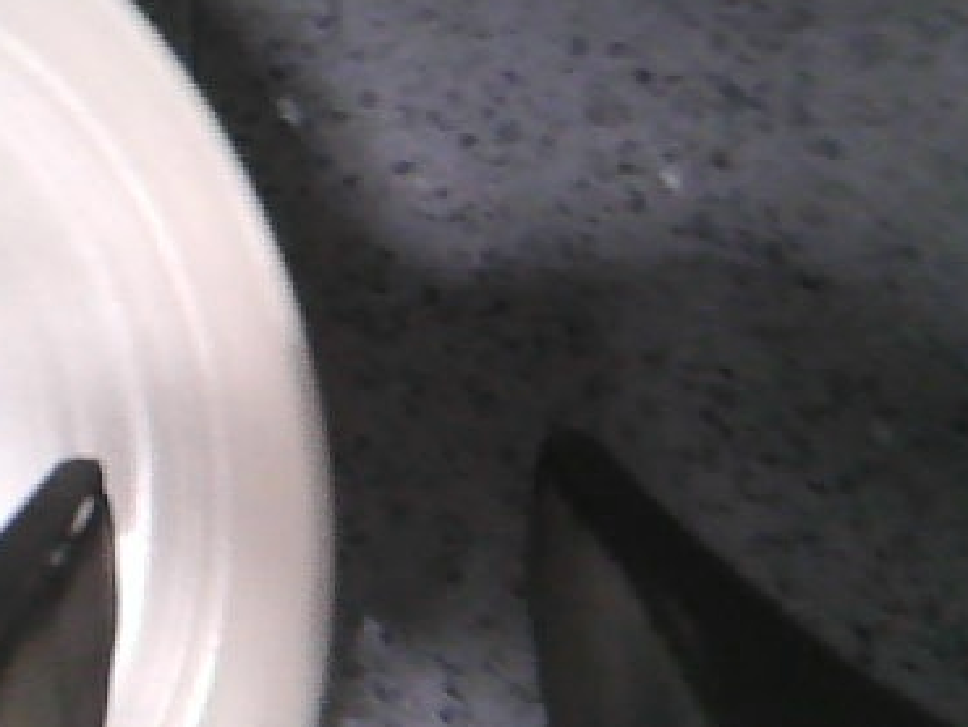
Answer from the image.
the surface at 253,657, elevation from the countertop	16 millimeters.
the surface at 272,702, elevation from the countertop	22 millimeters.
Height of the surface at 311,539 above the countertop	27 millimeters.
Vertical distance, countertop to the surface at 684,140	0 millimeters.
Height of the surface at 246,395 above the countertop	15 millimeters.
